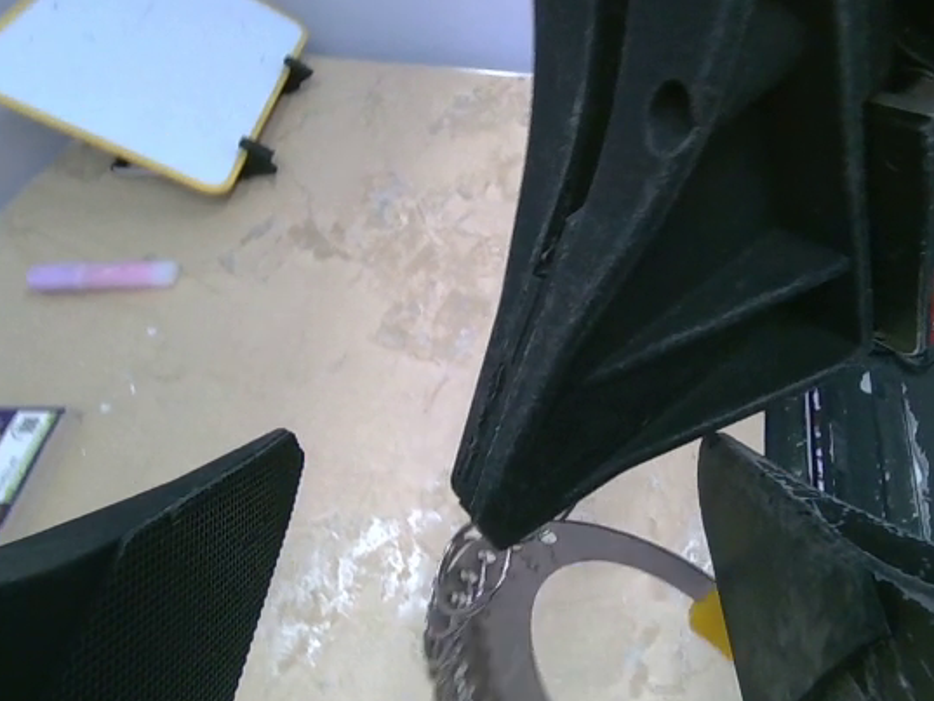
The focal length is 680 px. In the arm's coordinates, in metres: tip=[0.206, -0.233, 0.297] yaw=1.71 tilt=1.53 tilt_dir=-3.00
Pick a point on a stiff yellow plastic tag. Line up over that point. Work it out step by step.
Stiff yellow plastic tag: at (707, 613)
Where the gripper would land: (498, 450)
Offset right in the image: about 0.094 m
Offset up in the image: about 0.052 m (as if seen from straight overhead; perspective puts the point's pixel below the landing spot)
Image right, in the arm's axes = (cos(yaw), sin(yaw)) = (cos(1.71), sin(1.71)) = (-0.139, 0.990)
Image up, in the arm's axes = (-sin(yaw), cos(yaw)) = (-0.990, -0.139)
Move = offset right * image right + offset up * image up = 0.094 * (-0.139, 0.990) + 0.052 * (-0.990, -0.139) = (-0.065, 0.086) m
New position = tip + move = (0.206, -0.233) + (-0.065, 0.086) = (0.141, -0.147) m
Distance to move = sqrt((-0.065)^2 + 0.086^2) = 0.108 m
Lined up to begin with (within 0.02 m)? 0.108 >= 0.02, so no
